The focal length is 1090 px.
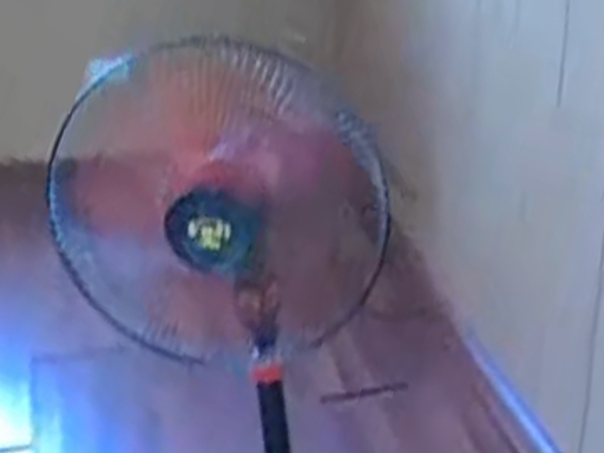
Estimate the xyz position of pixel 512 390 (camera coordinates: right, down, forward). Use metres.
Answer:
(0.407, 0.316, 2.075)

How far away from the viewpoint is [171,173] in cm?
159.3

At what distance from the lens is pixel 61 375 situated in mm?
2326

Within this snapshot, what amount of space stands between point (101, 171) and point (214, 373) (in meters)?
0.34

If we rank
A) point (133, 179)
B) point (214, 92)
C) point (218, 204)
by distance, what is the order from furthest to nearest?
point (133, 179), point (214, 92), point (218, 204)

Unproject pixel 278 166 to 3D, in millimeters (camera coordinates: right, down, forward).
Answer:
(-32, -85, 1564)

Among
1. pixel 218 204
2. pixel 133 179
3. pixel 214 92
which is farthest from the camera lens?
pixel 133 179

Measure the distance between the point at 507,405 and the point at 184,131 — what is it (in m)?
0.94

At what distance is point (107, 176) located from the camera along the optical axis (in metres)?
1.65

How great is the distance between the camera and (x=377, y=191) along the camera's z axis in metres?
1.60

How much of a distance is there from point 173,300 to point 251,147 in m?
0.24

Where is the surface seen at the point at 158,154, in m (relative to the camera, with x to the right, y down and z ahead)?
(-0.203, -0.101, 1.583)

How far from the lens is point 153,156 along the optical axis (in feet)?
5.20

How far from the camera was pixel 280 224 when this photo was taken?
173.5 centimetres

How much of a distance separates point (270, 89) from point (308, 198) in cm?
25.8

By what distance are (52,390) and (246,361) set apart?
0.85 meters

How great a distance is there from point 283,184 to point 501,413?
81.2 centimetres

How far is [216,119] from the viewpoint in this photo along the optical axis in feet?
4.96

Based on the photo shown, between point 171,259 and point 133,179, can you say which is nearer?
point 171,259

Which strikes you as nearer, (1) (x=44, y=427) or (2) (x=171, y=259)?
(2) (x=171, y=259)

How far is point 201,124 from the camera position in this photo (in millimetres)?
1516

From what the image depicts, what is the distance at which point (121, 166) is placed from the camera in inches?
63.99
